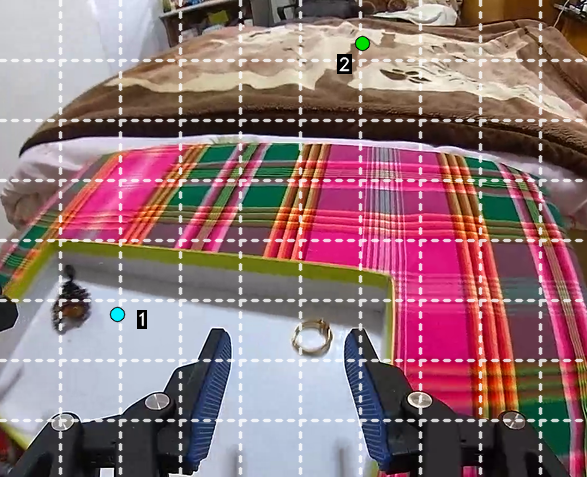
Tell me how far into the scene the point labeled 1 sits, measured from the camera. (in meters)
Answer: around 0.207 metres
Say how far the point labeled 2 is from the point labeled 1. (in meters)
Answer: around 1.137 metres
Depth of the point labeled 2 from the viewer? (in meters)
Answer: around 0.987 metres
